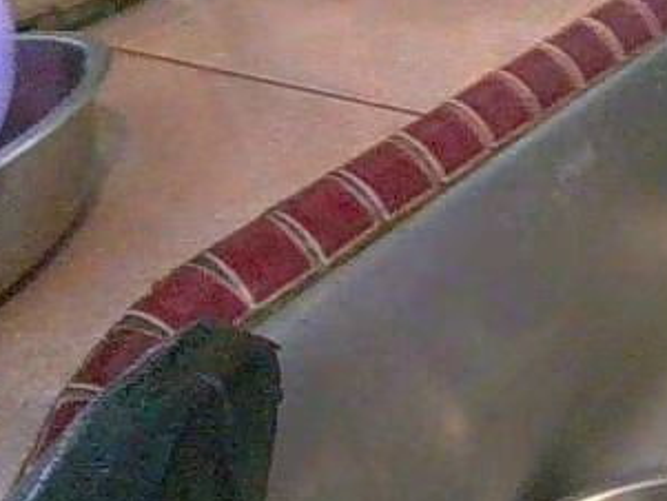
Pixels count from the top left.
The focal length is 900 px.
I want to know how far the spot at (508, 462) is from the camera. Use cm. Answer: About 25.9 cm.
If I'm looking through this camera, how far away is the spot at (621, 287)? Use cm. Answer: About 27.4 cm.
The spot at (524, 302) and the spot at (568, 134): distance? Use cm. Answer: About 4.9 cm.
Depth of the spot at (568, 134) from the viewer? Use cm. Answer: About 24.4 cm.
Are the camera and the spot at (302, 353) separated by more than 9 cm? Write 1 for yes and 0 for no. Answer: 1
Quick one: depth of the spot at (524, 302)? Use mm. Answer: About 246 mm.
